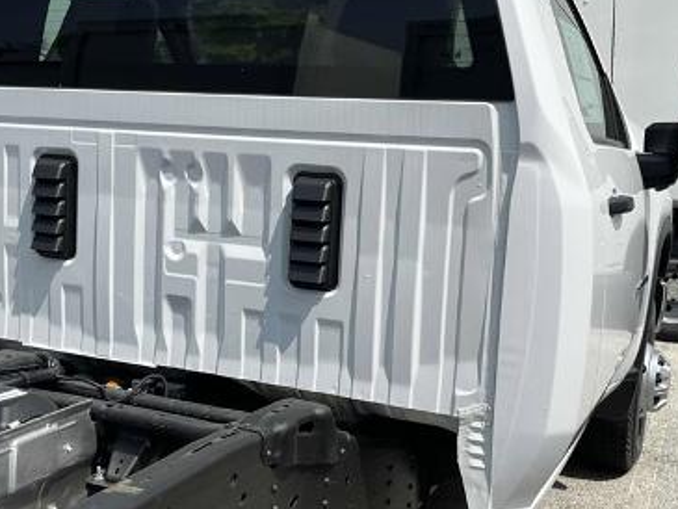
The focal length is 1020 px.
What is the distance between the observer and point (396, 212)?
2.67 meters

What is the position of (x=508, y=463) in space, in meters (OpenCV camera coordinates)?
(0.43, 0.53, 2.58)

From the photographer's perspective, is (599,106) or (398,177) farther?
(599,106)

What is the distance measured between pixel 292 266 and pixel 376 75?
0.57 m

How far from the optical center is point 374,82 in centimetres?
275

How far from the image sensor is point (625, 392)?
4.34m

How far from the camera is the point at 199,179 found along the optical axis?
2935 millimetres

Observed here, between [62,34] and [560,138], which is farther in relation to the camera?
[62,34]

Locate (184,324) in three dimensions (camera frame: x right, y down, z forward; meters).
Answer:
(-0.46, 0.21, 3.00)

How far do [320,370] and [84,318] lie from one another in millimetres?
830

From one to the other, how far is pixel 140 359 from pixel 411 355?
2.91ft

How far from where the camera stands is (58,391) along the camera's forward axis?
119 inches

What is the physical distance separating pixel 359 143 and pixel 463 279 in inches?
18.2

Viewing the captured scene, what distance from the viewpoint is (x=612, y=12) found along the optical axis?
24.7ft

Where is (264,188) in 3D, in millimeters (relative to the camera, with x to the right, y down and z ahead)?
(-208, -185, 2842)

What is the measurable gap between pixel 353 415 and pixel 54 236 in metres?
1.07

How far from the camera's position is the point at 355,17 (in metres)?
2.83

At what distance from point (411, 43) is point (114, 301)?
1188 millimetres

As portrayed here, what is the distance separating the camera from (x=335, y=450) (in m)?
2.65

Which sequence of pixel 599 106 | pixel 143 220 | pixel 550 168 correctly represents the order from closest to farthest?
1. pixel 550 168
2. pixel 143 220
3. pixel 599 106

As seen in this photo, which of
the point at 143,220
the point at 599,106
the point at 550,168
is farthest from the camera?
the point at 599,106

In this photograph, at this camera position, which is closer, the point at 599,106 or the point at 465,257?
the point at 465,257

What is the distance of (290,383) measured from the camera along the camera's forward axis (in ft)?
9.33
